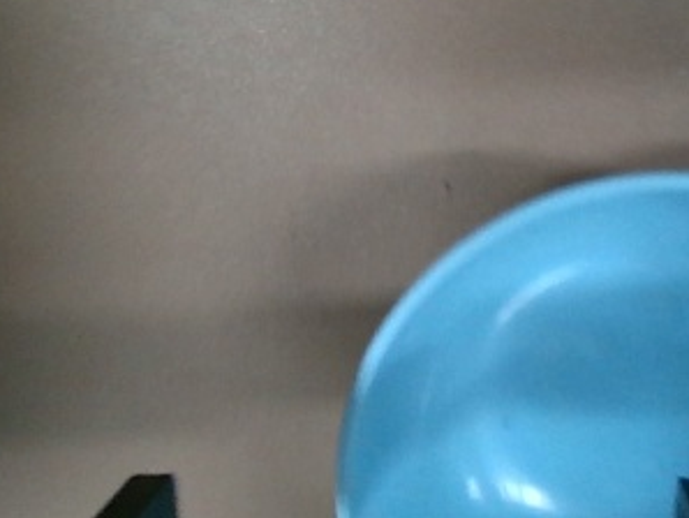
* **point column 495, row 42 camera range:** 209mm
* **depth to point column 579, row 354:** 209mm
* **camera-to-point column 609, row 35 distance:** 205mm
